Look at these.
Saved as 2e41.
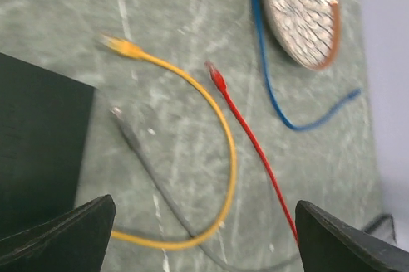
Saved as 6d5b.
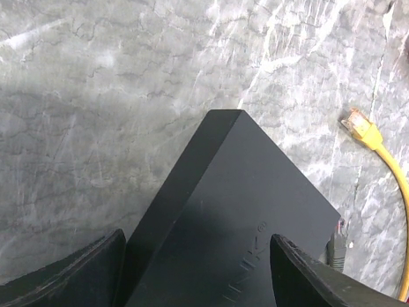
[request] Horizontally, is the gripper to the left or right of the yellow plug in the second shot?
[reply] left
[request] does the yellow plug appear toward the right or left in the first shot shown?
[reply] left
